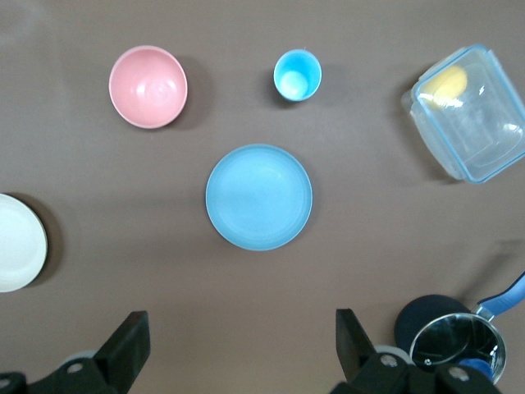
- What's smaller in real life, the blue plate @ (x=259, y=188) or the pink plate @ (x=148, y=84)?
- The pink plate
- If the robot picked up the blue plate @ (x=259, y=188), would it need to carry it left or right to reach the pink plate @ (x=148, y=84)?
- Left
- To land on the pink plate @ (x=148, y=84), should the blue plate @ (x=259, y=188) move up or down on screen?
- Up
